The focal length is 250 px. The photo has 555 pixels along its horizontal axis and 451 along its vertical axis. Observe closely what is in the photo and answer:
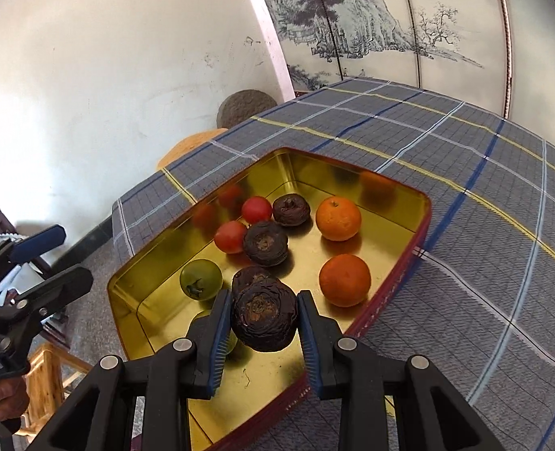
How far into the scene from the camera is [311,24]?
1.074 metres

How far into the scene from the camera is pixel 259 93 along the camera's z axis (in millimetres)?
1532

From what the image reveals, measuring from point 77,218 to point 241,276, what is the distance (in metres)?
1.773

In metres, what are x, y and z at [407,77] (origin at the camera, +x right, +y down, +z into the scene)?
(0.611, -0.691, 0.887)

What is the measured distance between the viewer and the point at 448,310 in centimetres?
14.6

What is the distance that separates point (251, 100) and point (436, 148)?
149.4 cm

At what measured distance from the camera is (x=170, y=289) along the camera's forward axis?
0.226 meters

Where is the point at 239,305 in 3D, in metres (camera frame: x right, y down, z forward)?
(-0.017, 0.036, 0.107)

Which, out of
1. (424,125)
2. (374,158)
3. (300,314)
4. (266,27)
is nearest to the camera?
(300,314)

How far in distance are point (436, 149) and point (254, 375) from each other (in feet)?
1.130

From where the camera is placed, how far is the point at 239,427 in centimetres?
9.0

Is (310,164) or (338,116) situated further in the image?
(338,116)

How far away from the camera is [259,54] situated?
4.778 ft

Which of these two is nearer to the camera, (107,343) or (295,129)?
(295,129)

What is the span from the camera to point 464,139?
0.285 m

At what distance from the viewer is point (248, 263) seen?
0.228 meters

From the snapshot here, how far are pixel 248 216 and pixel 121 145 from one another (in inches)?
59.15

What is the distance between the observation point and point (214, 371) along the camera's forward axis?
0.067m

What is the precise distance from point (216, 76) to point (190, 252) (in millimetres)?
1569

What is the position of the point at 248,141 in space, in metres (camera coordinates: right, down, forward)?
(-0.050, -0.151, 0.425)

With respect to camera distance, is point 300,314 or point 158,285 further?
point 158,285

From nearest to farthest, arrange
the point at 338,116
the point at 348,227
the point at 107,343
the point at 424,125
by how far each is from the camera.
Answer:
the point at 348,227 → the point at 424,125 → the point at 338,116 → the point at 107,343

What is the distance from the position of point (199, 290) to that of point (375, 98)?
49.3 cm
